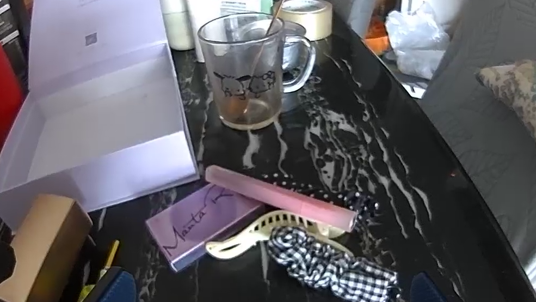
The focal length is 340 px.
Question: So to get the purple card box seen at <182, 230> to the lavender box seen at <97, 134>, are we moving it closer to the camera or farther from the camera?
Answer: Farther

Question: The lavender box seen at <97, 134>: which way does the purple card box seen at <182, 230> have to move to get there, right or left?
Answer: Left

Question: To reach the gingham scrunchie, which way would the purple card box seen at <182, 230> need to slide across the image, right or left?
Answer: Right

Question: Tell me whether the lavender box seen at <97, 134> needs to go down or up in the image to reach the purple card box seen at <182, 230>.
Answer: Down

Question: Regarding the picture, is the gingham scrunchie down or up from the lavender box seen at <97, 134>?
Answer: Down

